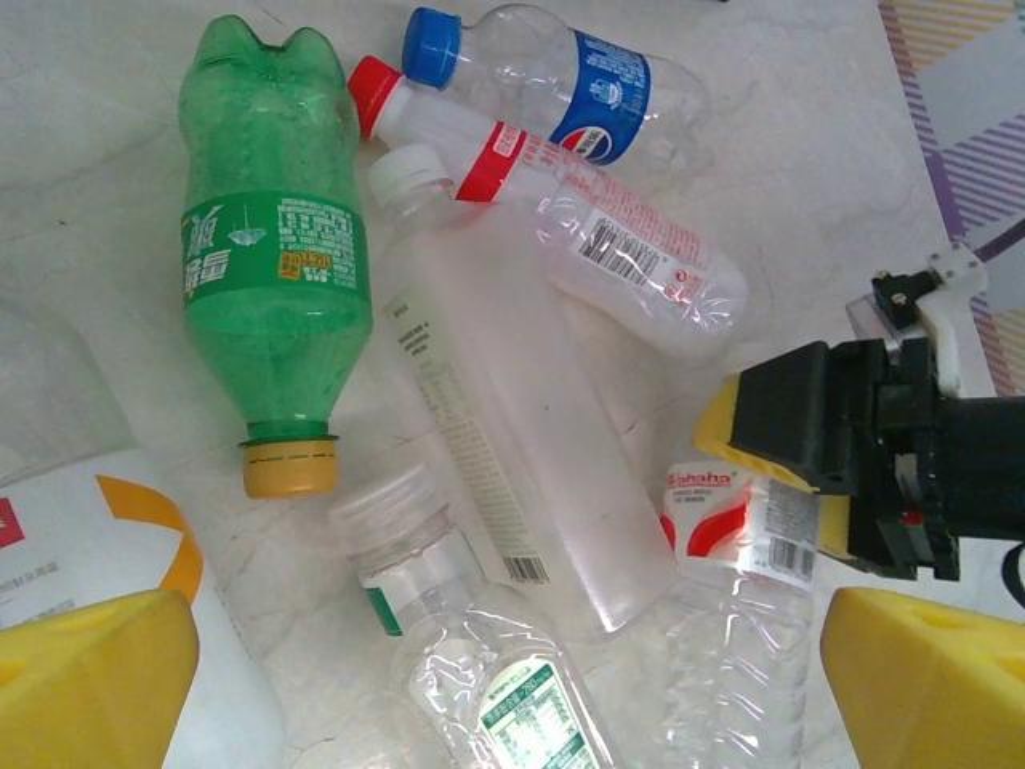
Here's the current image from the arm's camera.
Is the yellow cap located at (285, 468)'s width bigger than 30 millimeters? No.
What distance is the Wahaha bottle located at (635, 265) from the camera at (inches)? I'd estimate 11.1 inches.
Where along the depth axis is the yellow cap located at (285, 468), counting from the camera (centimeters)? Its depth is about 19.8 centimeters.
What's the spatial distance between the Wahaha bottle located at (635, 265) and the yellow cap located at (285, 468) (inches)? Approximately 6.8 inches.
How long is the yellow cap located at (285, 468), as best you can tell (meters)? About 0.029 meters, I think.
